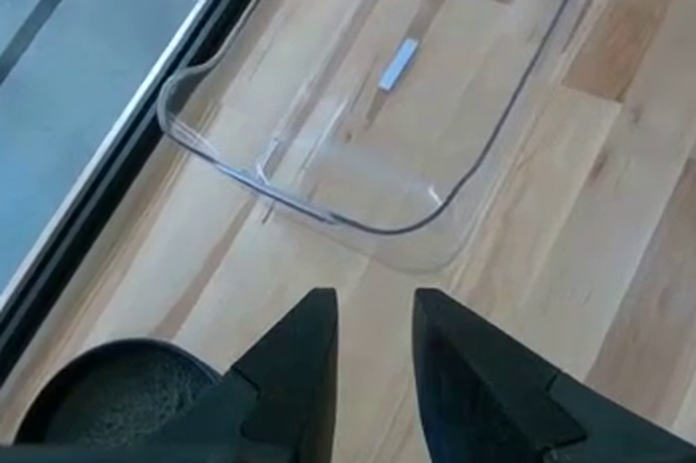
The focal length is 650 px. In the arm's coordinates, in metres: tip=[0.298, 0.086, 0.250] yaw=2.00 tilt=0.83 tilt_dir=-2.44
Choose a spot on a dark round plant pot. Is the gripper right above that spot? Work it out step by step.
Dark round plant pot: at (112, 402)
Going straight down, the gripper lands at: (488, 450)
Error right in the image ≈ -0.169 m
Error up in the image ≈ 0.020 m
Image right, in the arm's axes = (cos(yaw), sin(yaw)) = (cos(2.00), sin(2.00)) = (-0.416, 0.909)
Image up, in the arm's axes = (-sin(yaw), cos(yaw)) = (-0.909, -0.416)
Move = error right · image right + error up · image up = -0.169 · (-0.416, 0.909) + 0.020 · (-0.909, -0.416) = (0.052, -0.162) m
New position = tip + move = (0.298, 0.086) + (0.052, -0.162) = (0.350, -0.076) m
Distance to move = √(0.052² + (-0.162)²) = 0.170 m
Lined up (within 0.02 m)? 0.170 ≥ 0.02, so no
